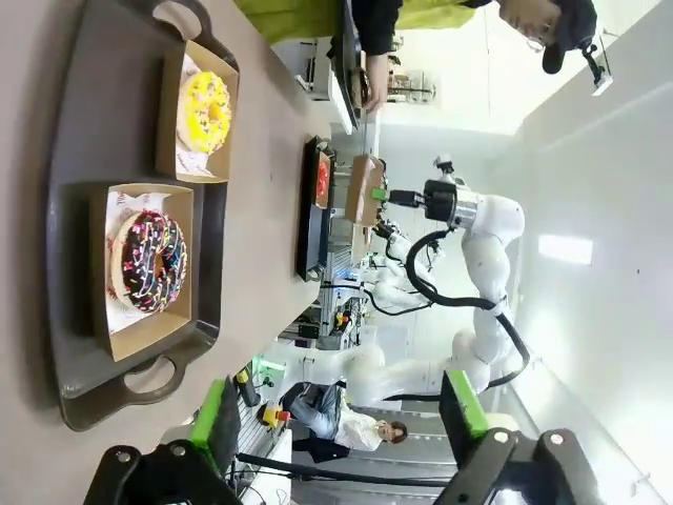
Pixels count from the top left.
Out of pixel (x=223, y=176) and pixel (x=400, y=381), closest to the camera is pixel (x=223, y=176).
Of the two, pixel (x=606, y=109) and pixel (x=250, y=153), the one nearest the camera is pixel (x=250, y=153).
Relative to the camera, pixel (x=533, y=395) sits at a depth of 311 cm.
